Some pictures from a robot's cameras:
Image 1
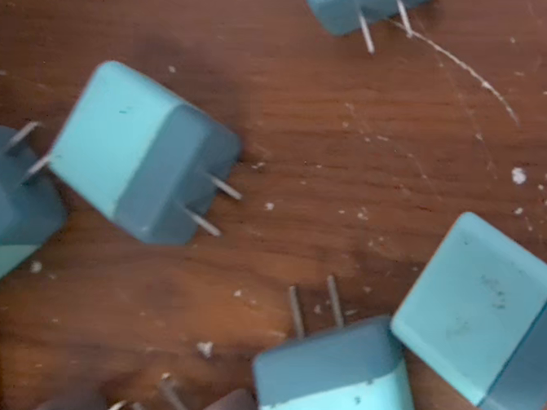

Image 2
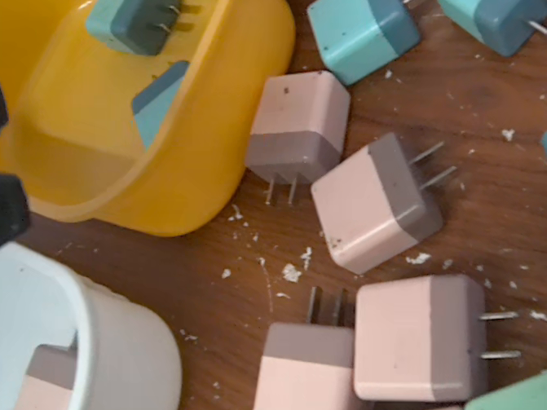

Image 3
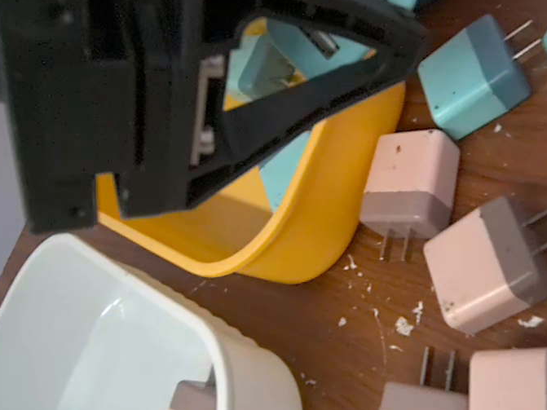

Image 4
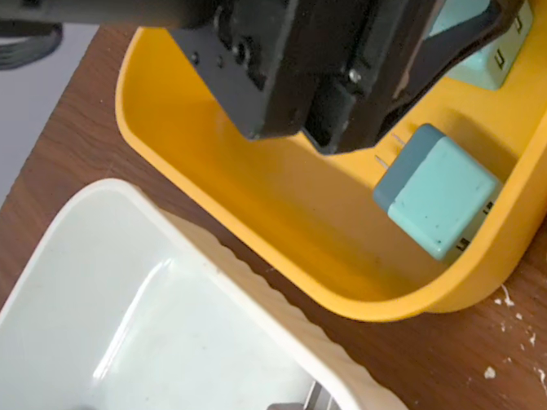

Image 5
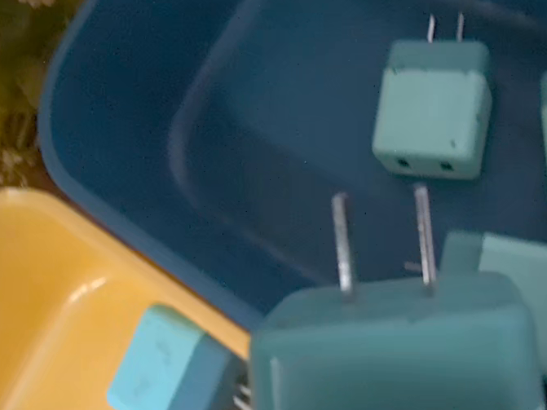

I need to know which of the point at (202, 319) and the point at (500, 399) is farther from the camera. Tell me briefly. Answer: Looks like the point at (202, 319).
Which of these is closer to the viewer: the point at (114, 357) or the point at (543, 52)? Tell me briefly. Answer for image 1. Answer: The point at (543, 52) is in front.
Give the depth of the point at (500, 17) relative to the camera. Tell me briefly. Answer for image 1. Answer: It's about 18.5 centimetres away.
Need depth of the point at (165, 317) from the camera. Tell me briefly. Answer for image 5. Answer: Looks like 23.4 centimetres.
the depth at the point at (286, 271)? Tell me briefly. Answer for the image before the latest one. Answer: Looks like 20.6 centimetres.
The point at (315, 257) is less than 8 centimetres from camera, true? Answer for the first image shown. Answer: No
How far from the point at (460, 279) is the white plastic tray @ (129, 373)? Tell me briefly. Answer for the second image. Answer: About 14.4 centimetres, straight-line.
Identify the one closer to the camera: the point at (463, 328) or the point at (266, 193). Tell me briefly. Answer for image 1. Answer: The nearer one is the point at (463, 328).
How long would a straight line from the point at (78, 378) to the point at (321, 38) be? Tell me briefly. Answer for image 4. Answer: They're about 29.1 centimetres apart.
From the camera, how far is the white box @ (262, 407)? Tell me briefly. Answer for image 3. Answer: Somewhere near 26.1 centimetres.
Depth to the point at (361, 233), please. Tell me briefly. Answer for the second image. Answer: Its depth is about 23.1 centimetres.
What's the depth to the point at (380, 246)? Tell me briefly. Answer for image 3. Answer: Somewhere near 29.6 centimetres.
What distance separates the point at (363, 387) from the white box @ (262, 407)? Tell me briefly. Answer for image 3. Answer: My estimate is 5.1 centimetres.
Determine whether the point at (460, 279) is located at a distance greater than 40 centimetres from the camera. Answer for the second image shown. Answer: No
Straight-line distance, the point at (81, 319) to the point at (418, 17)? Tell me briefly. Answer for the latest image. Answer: 21.1 centimetres or so.
